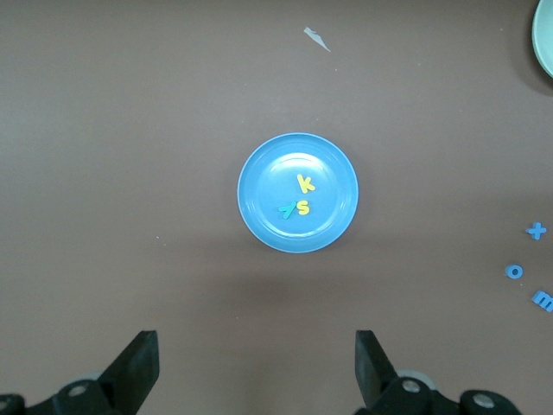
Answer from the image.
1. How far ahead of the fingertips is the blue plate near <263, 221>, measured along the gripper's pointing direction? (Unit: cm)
The blue plate near <263, 221>: 40.7 centimeters.
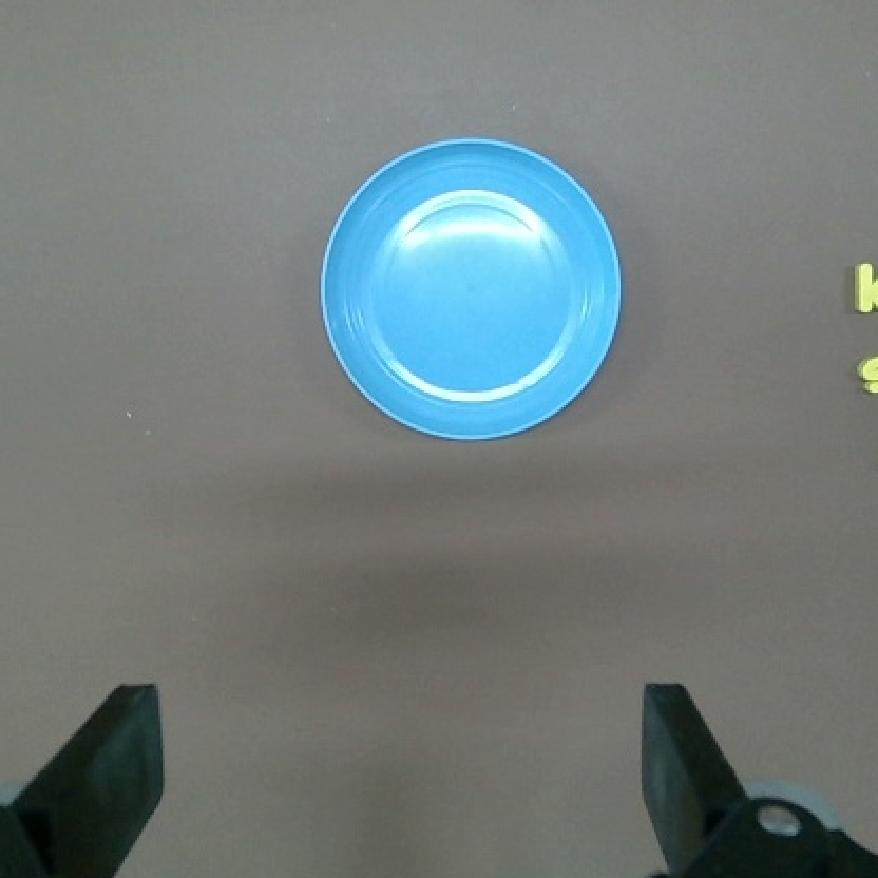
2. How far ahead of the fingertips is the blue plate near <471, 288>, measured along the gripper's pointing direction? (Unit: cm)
The blue plate near <471, 288>: 40.2 centimeters.
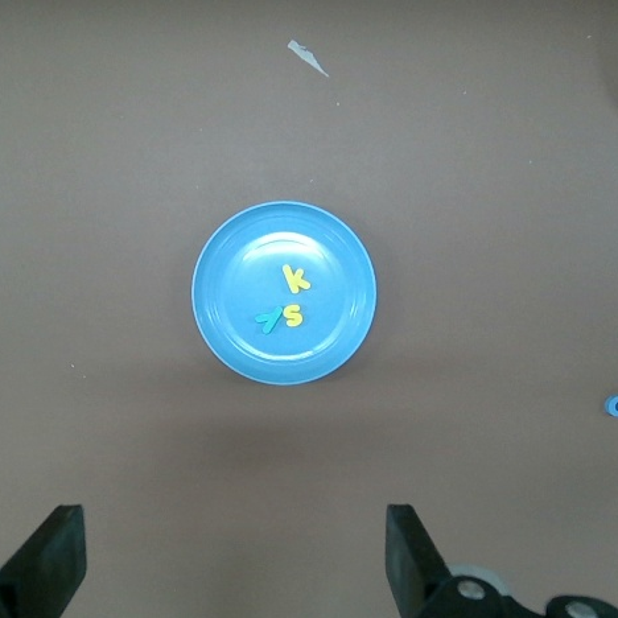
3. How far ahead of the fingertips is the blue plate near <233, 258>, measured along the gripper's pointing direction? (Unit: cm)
The blue plate near <233, 258>: 40.6 centimeters.
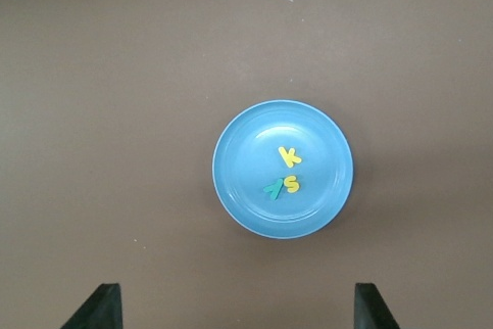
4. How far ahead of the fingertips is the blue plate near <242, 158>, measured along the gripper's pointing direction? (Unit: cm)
The blue plate near <242, 158>: 41.3 centimeters.
